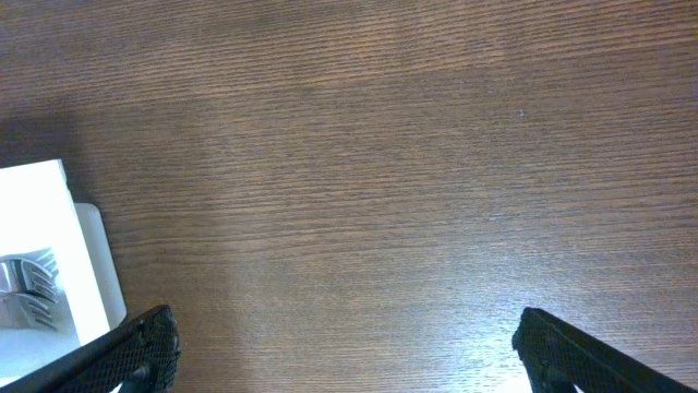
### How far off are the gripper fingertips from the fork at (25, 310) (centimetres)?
25.6 centimetres from the fingertips.

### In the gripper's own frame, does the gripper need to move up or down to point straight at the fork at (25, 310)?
Move the gripper down.

